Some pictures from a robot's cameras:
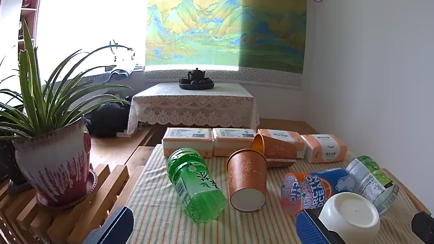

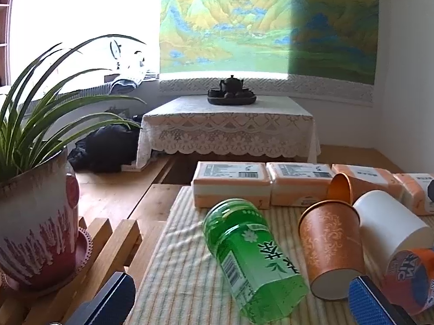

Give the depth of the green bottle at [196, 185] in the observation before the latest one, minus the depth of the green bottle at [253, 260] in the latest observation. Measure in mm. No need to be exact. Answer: 55 millimeters
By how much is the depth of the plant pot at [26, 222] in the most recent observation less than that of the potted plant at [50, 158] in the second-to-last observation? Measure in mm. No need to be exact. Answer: 44 millimeters
